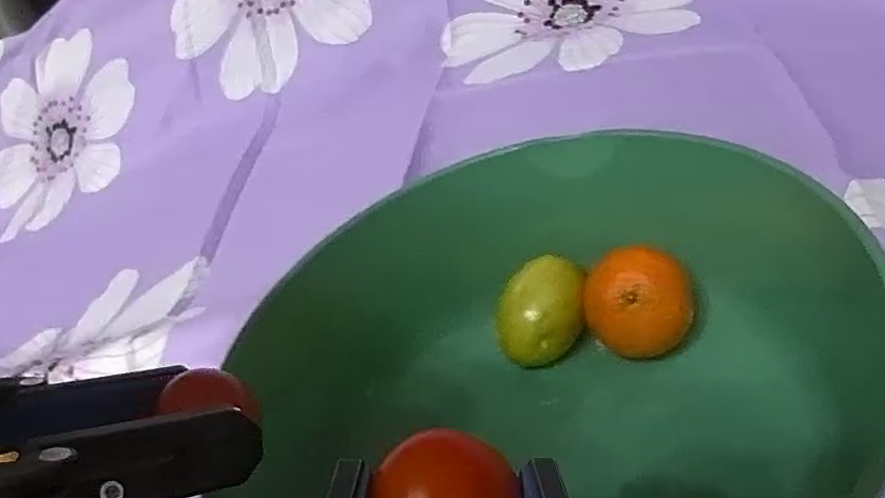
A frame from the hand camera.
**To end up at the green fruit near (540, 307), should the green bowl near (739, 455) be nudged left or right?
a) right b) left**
b

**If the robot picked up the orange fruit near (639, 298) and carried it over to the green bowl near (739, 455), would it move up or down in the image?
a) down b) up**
a

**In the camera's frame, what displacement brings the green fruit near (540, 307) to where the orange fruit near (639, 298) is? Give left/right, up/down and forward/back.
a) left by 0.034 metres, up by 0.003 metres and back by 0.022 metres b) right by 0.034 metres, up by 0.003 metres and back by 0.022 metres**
b

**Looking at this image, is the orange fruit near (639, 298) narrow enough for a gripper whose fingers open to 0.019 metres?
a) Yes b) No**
b

